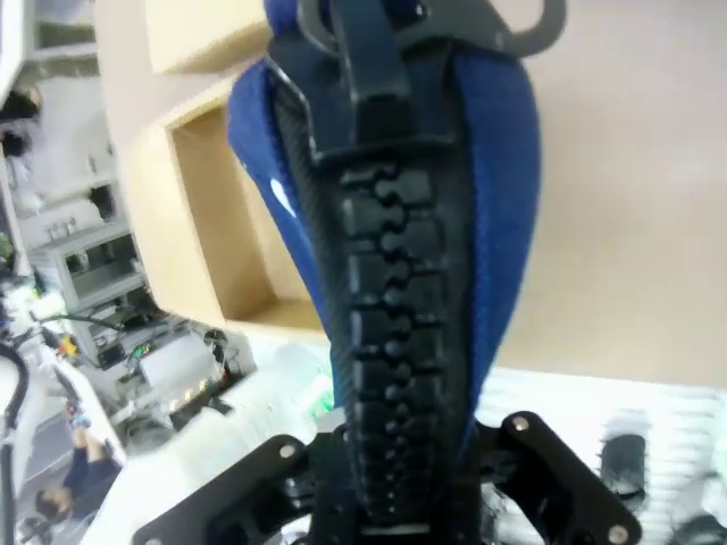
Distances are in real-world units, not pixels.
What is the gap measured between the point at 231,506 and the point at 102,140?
3.079m

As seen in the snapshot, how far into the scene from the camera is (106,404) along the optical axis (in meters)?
1.873

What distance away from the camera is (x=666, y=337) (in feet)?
0.922

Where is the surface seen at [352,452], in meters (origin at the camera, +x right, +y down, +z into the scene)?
(-0.002, 0.034, 0.075)

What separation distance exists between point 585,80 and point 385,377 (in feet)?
0.962

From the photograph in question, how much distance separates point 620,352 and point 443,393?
12.84 inches

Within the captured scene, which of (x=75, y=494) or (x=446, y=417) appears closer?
(x=446, y=417)

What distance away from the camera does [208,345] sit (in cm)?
237.5

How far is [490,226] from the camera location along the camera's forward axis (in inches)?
2.61

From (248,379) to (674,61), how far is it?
0.708m

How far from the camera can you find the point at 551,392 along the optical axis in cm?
51.0

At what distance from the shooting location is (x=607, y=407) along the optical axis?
1.545 ft

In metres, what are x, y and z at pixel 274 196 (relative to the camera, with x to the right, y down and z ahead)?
(-0.016, -0.015, 0.072)

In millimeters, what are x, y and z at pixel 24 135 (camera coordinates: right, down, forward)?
(-4018, -1717, 3409)

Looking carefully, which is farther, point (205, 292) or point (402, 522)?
point (205, 292)

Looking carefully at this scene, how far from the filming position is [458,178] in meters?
0.061

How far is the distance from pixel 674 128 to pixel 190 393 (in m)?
2.514

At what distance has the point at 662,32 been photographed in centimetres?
19.7

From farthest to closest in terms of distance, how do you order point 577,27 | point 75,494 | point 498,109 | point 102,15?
point 75,494 > point 102,15 > point 577,27 > point 498,109

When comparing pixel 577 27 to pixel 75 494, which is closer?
pixel 577 27

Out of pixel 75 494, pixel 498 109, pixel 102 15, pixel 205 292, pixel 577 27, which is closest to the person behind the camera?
pixel 498 109

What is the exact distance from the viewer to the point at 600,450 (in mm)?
494

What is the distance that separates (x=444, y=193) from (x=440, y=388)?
32 millimetres
